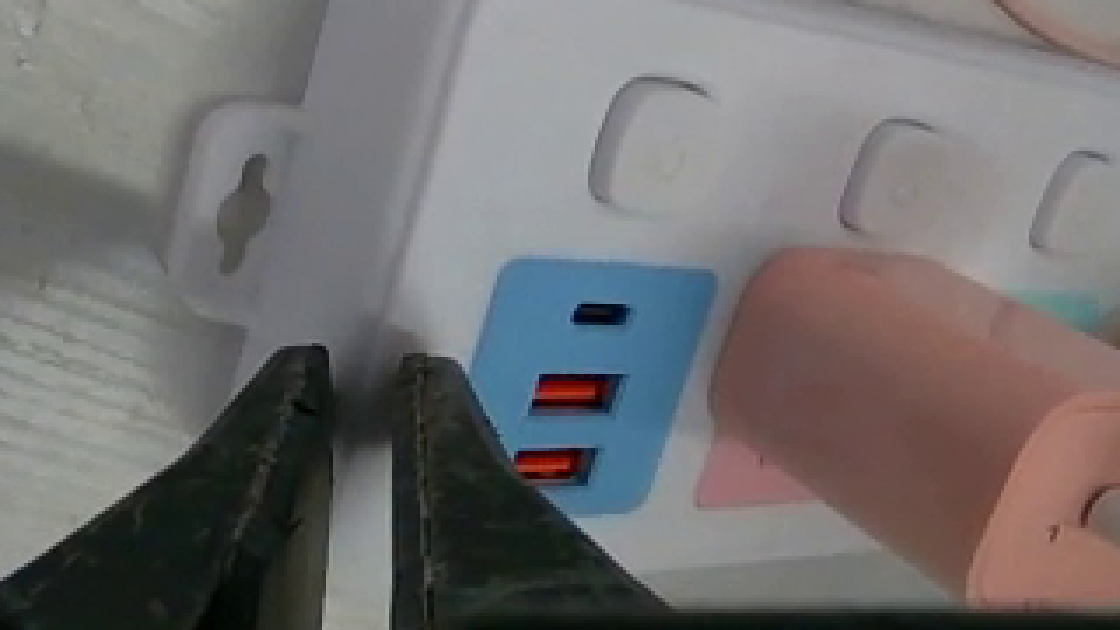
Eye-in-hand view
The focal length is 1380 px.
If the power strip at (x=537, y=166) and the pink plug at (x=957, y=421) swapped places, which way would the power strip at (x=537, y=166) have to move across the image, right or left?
right

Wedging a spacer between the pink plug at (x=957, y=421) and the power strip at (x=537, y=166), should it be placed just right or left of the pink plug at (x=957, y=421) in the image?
left

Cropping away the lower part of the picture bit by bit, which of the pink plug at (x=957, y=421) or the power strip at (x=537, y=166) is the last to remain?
the power strip

